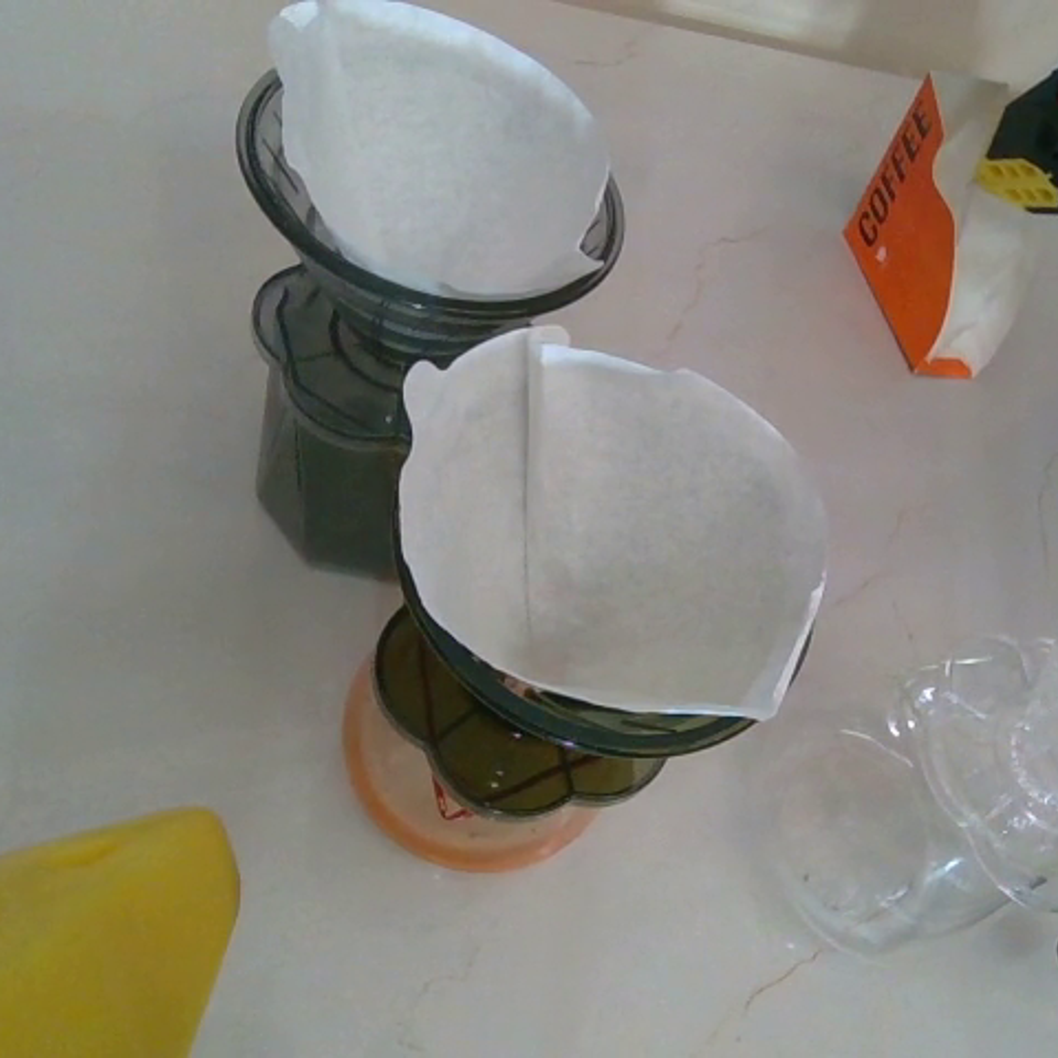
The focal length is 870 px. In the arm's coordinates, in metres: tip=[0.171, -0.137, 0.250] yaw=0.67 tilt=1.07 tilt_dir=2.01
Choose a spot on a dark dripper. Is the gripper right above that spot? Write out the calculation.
Dark dripper: at (543, 761)
Spot straight below the gripper: (381, 1008)
Gap right in the image ≈ 0.025 m
Gap up in the image ≈ 0.057 m
Image right, in the arm's axes = (cos(yaw), sin(yaw)) = (cos(0.67), sin(0.67)) = (0.784, 0.621)
Image up, in the arm's axes = (-sin(yaw), cos(yaw)) = (-0.621, 0.784)
Move = gap right × image right + gap up × image up = 0.025 × (0.784, 0.621) + 0.057 × (-0.621, 0.784) = (-0.016, 0.060) m
New position = tip + move = (0.171, -0.137) + (-0.016, 0.060) = (0.155, -0.077) m
Length of the move = √((-0.016)² + 0.060²) = 0.062 m
Lined up (within 0.02 m)? 0.062 ≥ 0.02, so no
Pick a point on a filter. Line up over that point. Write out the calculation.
Filter: at (631, 554)
Spot straight below the gripper: (381, 1008)
Gap right in the image ≈ 0.036 m
Gap up in the image ≈ 0.104 m
Image right, in the arm's axes = (cos(yaw), sin(yaw)) = (cos(0.67), sin(0.67)) = (0.784, 0.621)
Image up, in the arm's axes = (-sin(yaw), cos(yaw)) = (-0.621, 0.784)
Move = gap right × image right + gap up × image up = 0.036 × (0.784, 0.621) + 0.104 × (-0.621, 0.784) = (-0.036, 0.104) m
New position = tip + move = (0.171, -0.137) + (-0.036, 0.104) = (0.135, -0.033) m
Length of the move = √((-0.036)² + 0.104²) = 0.110 m
Lined up to begin with (within 0.02 m)? 0.110 ≥ 0.02, so no
